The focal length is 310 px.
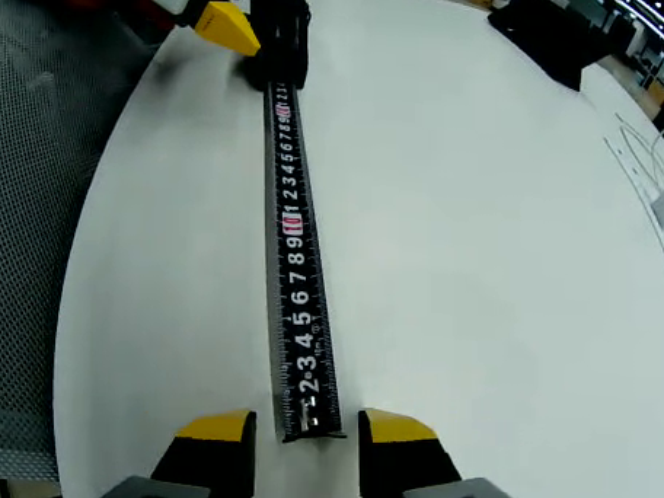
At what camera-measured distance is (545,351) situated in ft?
0.485

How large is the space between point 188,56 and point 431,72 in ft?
0.850

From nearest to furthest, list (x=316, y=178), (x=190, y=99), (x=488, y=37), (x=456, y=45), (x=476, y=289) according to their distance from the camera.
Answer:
(x=476, y=289) < (x=316, y=178) < (x=190, y=99) < (x=456, y=45) < (x=488, y=37)

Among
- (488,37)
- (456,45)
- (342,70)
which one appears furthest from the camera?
(488,37)

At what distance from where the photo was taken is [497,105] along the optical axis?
0.262 m

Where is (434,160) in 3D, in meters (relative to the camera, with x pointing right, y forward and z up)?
(0.074, 0.206, 0.063)

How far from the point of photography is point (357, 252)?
16.6 cm

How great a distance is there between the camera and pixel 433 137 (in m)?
0.219

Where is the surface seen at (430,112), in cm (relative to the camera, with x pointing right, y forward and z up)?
(8.5, 23.4, 11.5)

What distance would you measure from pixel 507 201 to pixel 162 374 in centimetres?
24.1

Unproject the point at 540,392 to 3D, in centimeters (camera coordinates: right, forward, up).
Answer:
(12.5, 13.6, -8.0)

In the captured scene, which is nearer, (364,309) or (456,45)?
(364,309)

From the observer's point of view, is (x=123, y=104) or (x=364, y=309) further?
(x=123, y=104)

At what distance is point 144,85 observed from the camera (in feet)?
0.775

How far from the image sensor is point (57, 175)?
0.524 feet

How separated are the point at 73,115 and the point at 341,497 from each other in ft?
1.081

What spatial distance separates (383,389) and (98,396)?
147mm

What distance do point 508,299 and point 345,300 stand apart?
10.0 cm

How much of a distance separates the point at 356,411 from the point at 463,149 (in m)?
0.198

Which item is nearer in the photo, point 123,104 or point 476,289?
point 476,289

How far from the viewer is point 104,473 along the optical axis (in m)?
0.093

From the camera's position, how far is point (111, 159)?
0.186m

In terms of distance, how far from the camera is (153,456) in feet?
0.342
